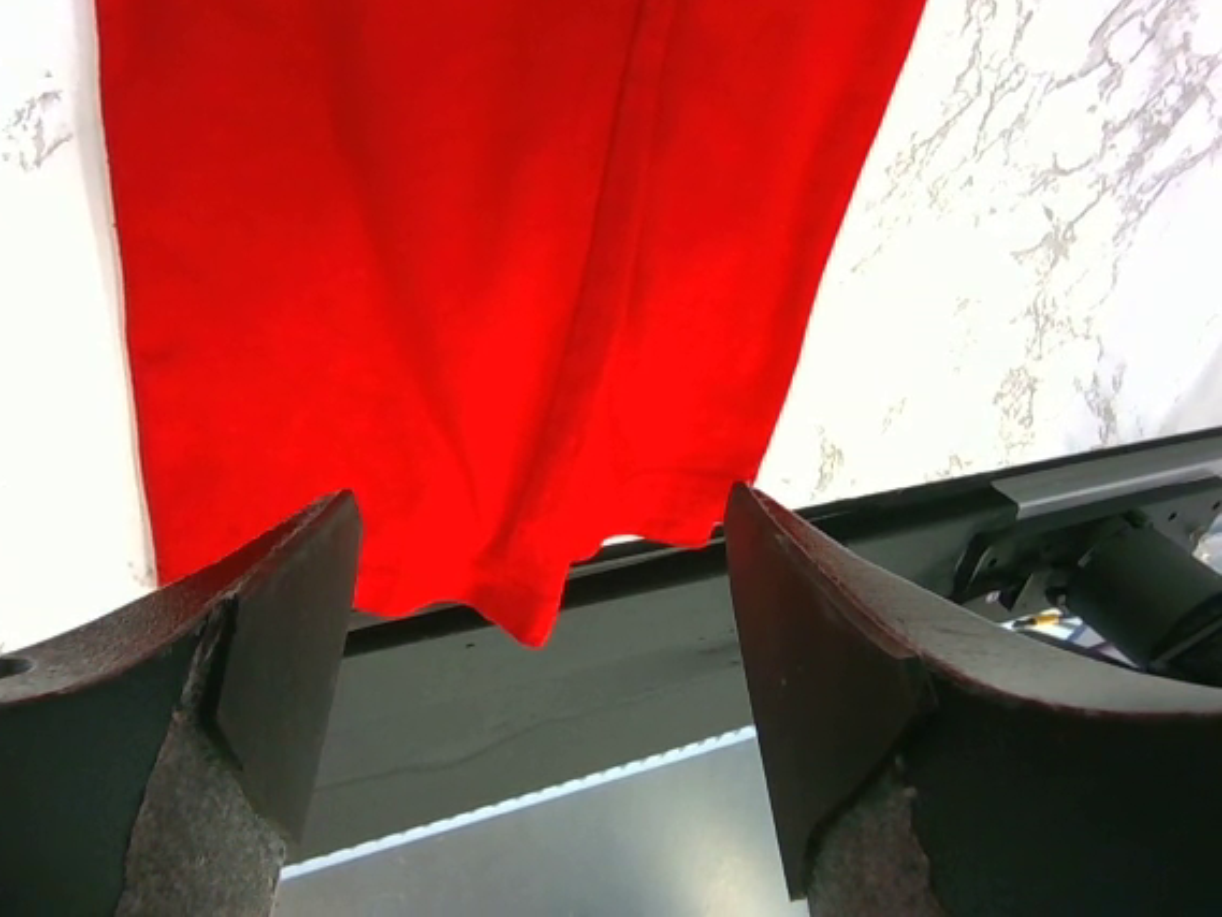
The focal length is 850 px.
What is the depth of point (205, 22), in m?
0.179
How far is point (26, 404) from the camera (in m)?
0.215
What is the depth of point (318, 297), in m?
0.222
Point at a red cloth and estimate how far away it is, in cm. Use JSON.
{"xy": [484, 166], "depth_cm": 21.6}
